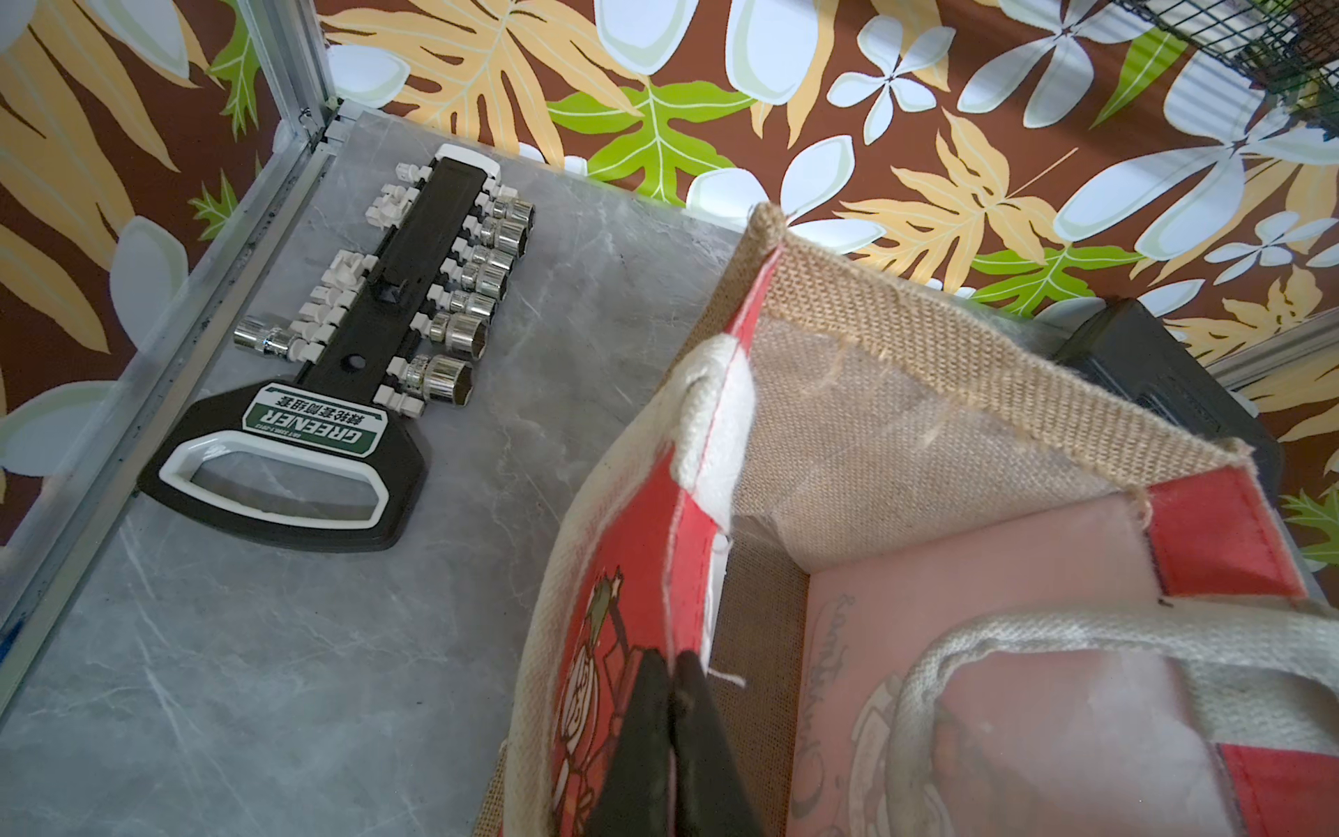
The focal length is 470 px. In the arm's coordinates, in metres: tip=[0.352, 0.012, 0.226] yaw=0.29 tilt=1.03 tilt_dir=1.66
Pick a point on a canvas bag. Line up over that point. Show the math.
Canvas bag: at (913, 434)
Going straight down, the gripper lands at: (554, 698)
Offset right in the picture ≈ 0.112 m
Offset up in the picture ≈ 0.084 m
Picture right, in the arm's axes = (cos(yaw), sin(yaw)) = (cos(0.29), sin(0.29)) = (0.958, 0.286)
Picture up, in the arm's axes = (-sin(yaw), cos(yaw)) = (-0.286, 0.958)
Move = offset right × picture right + offset up × picture up = 0.112 × (0.958, 0.286) + 0.084 × (-0.286, 0.958) = (0.083, 0.113) m
New position = tip + move = (0.352, 0.012) + (0.083, 0.113) = (0.435, 0.125) m
Length of the move = √(0.083² + 0.113²) = 0.140 m
Already lined up (within 0.02 m)? 0.140 ≥ 0.02, so no
